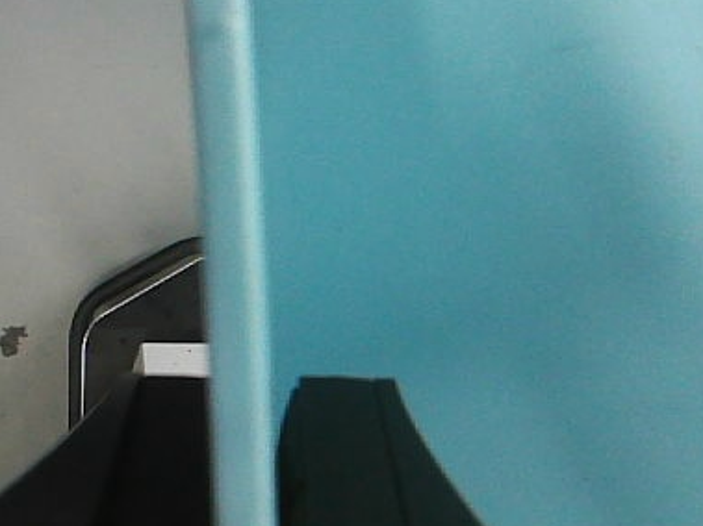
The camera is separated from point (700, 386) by 0.187 m.
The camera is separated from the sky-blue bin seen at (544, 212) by 0.180 m.
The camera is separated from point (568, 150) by 0.179 m.
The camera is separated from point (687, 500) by 0.189 m.
